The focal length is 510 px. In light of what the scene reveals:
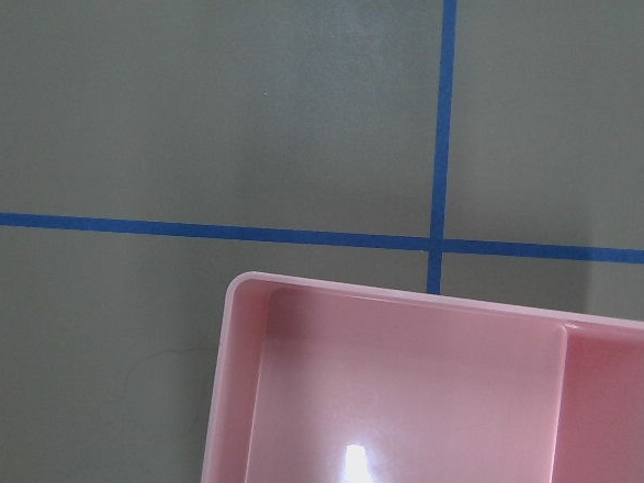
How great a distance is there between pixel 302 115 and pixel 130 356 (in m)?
0.231

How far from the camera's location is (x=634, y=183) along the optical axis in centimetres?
38.4

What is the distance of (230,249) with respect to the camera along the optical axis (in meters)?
0.394

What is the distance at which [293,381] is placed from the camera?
384 millimetres

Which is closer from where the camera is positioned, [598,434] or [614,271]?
[598,434]

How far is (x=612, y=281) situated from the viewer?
381 millimetres

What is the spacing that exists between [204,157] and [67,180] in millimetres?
112

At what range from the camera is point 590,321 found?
27.8cm

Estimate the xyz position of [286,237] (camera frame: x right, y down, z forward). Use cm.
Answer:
(-2.7, -0.3, 39.3)

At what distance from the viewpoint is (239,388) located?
1.086 ft

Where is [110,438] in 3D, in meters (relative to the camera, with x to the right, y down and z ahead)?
(-0.165, 0.153, 0.390)

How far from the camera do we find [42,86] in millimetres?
407

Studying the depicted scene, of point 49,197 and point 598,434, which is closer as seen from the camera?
point 598,434

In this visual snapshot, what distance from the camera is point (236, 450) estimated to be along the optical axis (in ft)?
1.125

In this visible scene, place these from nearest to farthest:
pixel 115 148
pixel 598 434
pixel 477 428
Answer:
1. pixel 598 434
2. pixel 477 428
3. pixel 115 148

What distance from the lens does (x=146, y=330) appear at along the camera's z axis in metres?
0.393

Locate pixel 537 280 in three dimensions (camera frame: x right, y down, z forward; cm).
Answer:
(16.1, 2.9, 38.3)

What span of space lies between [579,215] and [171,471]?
366mm

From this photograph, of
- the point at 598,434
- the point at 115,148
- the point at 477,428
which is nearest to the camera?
the point at 598,434

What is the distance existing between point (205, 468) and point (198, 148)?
0.234m

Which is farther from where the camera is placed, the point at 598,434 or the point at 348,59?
the point at 348,59

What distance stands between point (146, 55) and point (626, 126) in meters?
0.376

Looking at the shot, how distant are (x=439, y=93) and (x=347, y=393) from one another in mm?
239
